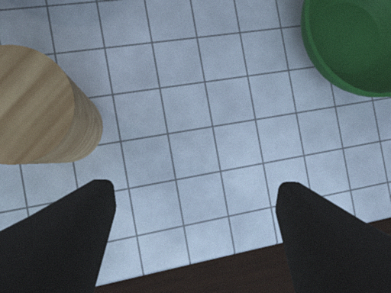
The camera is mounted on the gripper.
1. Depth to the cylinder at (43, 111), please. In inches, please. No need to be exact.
It's roughly 5 in from the lens.
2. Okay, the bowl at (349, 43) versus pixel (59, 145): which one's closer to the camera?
That's pixel (59, 145).
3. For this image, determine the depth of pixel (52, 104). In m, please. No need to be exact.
Roughly 0.13 m from the viewpoint.
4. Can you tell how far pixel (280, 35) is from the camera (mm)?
The depth is 247 mm.
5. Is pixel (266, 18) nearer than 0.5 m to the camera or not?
yes
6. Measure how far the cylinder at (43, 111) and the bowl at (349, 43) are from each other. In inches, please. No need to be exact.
Best guess: 9 in.
